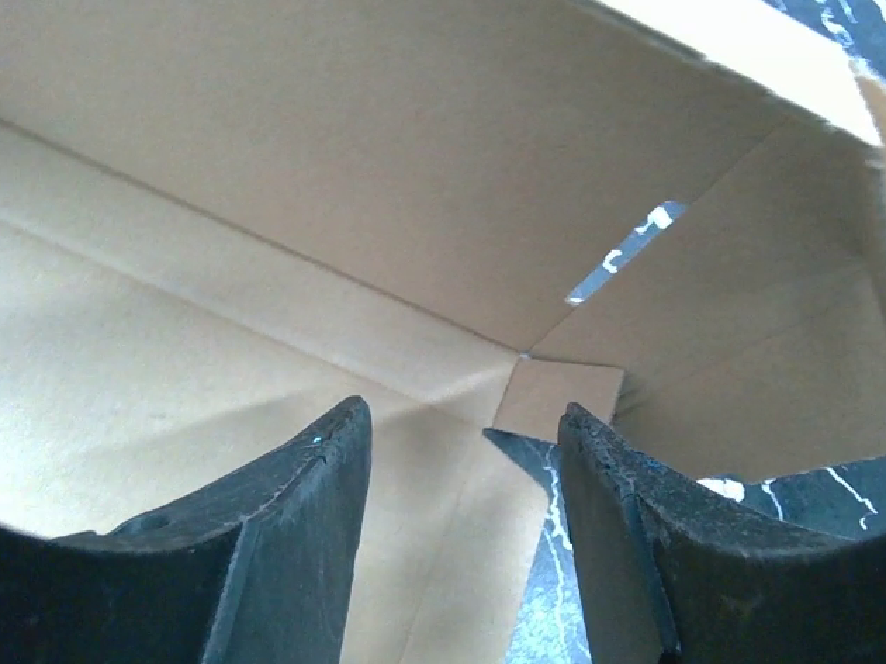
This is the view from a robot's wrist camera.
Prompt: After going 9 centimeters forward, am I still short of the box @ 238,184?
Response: no

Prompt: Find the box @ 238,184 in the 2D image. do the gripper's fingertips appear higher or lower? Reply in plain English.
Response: The gripper's fingertips are lower in the 2D image.

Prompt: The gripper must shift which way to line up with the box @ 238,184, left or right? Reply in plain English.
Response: For alignment with the box @ 238,184, the direction of travel is left.

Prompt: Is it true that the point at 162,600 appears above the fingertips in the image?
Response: No.

